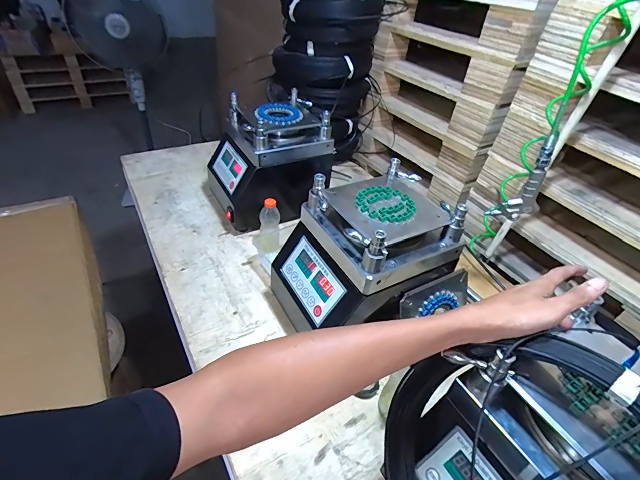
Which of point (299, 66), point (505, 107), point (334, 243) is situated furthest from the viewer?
point (299, 66)

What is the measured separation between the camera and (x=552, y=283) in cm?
39.7

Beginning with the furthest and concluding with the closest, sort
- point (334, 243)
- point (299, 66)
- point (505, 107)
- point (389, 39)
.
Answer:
point (389, 39), point (299, 66), point (505, 107), point (334, 243)

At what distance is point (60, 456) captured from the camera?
0.20 m

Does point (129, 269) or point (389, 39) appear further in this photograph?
point (129, 269)

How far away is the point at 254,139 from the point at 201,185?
37.7cm

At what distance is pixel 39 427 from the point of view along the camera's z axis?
206 mm

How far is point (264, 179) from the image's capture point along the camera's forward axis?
890 mm

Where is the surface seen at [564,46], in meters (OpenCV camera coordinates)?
(0.531, -0.421, 0.762)

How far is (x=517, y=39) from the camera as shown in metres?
0.85

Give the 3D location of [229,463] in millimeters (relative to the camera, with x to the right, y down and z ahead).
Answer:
(-138, 341, 533)

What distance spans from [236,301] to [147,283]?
1.12 m

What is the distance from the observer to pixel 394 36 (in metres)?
1.16

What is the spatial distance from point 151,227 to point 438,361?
809mm

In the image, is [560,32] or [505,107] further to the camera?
[505,107]

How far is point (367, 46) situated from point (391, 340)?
3.511ft

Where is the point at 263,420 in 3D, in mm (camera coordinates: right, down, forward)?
(-47, 148, 287)

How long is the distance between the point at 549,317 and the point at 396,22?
114.0 cm

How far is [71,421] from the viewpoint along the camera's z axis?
0.21m

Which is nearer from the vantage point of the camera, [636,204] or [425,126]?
[636,204]

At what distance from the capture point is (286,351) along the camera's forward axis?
30.5cm

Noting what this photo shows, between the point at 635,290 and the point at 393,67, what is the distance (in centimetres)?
91.5

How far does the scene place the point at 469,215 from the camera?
105.9 centimetres
